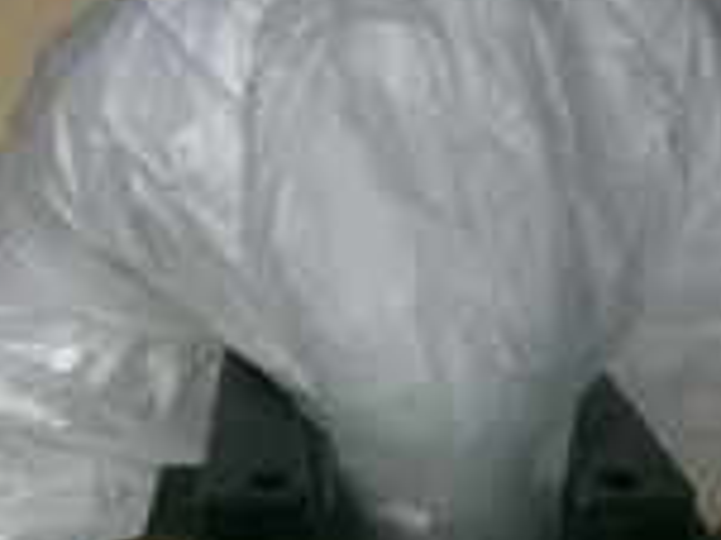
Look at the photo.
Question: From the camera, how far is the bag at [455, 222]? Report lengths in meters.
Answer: 0.09 meters

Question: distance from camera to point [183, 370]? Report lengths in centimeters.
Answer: 13 centimeters

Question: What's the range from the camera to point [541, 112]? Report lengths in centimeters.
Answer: 9 centimeters

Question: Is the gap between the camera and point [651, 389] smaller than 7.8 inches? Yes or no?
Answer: yes

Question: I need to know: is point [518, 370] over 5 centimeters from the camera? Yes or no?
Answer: yes

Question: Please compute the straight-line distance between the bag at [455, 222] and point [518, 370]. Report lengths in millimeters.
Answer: 14 millimeters

